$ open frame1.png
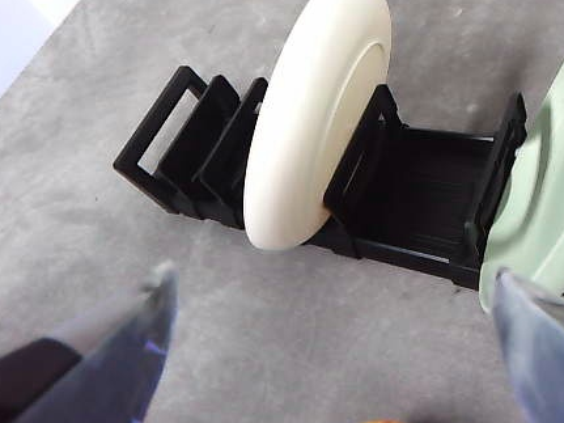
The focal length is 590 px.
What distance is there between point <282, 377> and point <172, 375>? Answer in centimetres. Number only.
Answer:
10
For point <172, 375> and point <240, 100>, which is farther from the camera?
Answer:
point <240, 100>
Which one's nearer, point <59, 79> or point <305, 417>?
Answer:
point <305, 417>
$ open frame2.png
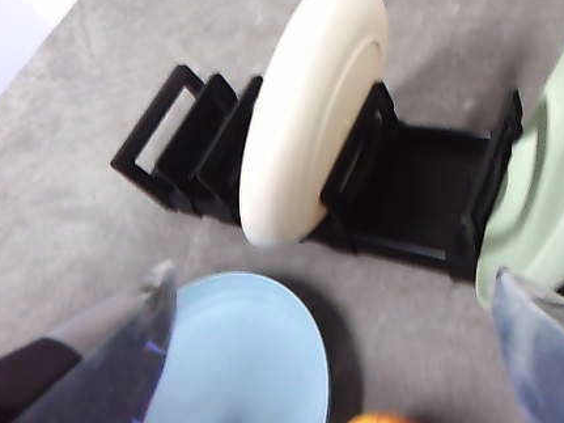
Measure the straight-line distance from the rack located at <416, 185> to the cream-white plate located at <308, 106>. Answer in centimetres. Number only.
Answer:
16
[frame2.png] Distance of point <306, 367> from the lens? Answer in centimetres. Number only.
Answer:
41
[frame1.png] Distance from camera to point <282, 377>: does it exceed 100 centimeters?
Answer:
No
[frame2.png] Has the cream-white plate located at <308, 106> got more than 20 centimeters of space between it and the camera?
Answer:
Yes
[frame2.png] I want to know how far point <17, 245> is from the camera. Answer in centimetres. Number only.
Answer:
67
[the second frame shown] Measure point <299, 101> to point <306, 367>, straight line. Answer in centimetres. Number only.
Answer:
19
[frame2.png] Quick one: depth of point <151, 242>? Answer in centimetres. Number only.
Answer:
57
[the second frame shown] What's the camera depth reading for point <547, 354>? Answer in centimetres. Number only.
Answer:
10
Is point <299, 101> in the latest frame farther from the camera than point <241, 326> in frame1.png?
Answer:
No
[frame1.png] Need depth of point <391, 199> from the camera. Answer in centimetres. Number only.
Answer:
46
